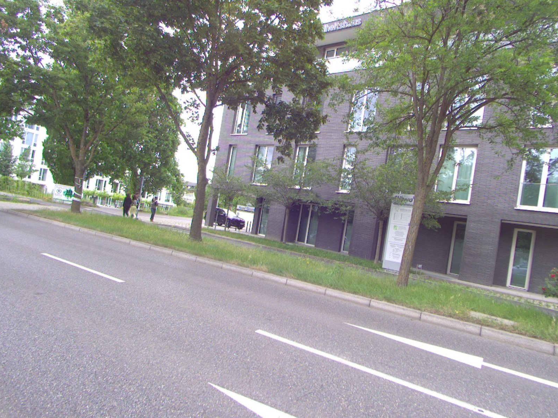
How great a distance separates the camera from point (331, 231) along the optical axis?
846 inches

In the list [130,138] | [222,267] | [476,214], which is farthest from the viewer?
[130,138]

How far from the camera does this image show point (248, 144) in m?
24.9

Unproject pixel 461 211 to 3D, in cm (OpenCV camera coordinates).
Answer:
(853, 12, 1573)

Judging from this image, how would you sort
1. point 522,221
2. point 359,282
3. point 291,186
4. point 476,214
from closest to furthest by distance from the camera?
1. point 359,282
2. point 522,221
3. point 476,214
4. point 291,186

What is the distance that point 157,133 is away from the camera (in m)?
34.5

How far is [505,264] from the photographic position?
15.6 m

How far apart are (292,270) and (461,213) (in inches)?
432

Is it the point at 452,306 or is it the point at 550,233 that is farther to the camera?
the point at 550,233

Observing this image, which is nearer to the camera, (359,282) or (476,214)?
(359,282)

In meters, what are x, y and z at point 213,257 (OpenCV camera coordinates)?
(-1.80, 1.30, 9.57)

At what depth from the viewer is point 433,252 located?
17.6m

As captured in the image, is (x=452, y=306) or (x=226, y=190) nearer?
(x=452, y=306)

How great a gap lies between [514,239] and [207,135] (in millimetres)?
14542

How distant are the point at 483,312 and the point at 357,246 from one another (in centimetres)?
1173

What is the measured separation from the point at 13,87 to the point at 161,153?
19.5 meters

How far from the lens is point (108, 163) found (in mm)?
31781

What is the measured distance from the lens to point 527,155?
8505mm

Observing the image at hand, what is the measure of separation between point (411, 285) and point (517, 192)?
9988 millimetres

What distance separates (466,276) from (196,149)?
42.1ft

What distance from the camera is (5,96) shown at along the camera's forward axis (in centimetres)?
1685

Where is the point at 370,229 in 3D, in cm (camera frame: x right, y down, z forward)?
(496, 104, 1842)

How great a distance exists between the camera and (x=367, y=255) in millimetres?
18336
